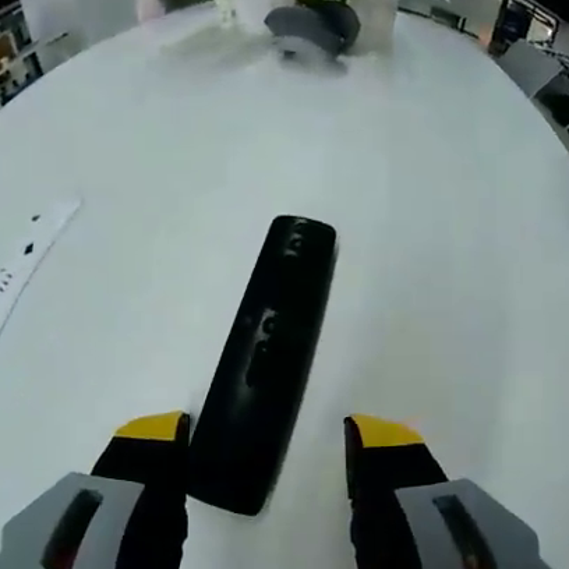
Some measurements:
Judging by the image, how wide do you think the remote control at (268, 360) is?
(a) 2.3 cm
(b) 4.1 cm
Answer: (b) 4.1 cm
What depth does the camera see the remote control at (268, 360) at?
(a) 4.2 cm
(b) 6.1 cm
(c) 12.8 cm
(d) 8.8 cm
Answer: (c) 12.8 cm
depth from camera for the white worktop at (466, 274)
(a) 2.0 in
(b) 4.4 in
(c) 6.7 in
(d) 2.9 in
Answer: (c) 6.7 in
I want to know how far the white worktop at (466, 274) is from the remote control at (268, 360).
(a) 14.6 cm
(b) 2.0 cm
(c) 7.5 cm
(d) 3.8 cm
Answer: (a) 14.6 cm
